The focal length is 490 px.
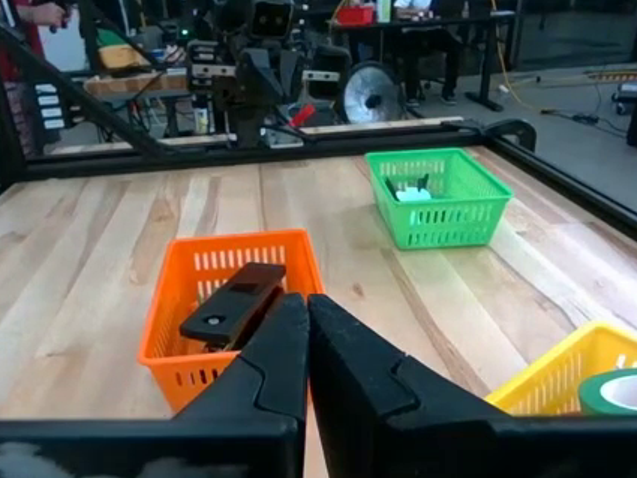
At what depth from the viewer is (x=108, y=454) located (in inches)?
1.26

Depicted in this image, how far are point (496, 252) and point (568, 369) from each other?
0.221 m

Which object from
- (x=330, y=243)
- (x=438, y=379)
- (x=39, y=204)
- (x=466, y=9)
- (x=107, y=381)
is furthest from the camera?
(x=466, y=9)

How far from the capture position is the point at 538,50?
149.89 inches

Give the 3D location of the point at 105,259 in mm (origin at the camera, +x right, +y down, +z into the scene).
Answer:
(-214, 21, 472)

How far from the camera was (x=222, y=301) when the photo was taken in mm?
315

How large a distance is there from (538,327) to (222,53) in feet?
1.348

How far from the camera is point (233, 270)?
0.385 m

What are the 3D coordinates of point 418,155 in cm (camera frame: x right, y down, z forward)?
(11.6, -9.8, 58.7)

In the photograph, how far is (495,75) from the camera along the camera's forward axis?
157.05 inches

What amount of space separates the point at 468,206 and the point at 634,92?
371.0cm

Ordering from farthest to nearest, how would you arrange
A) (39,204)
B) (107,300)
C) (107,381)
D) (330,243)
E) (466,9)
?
(466,9), (39,204), (330,243), (107,300), (107,381)

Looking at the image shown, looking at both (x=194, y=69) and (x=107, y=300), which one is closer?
(x=107, y=300)

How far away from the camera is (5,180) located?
0.665 meters

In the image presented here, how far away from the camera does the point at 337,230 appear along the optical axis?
524 millimetres

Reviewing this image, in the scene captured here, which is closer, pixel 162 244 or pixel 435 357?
pixel 435 357

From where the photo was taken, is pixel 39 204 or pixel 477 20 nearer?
pixel 39 204

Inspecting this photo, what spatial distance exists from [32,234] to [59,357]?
241mm

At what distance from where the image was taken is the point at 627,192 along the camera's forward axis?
236.9 centimetres

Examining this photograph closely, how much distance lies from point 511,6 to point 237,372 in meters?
4.124

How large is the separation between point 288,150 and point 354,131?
13.0 centimetres

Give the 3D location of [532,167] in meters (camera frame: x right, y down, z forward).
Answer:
(0.275, -0.093, 0.660)

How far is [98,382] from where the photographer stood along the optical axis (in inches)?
12.70
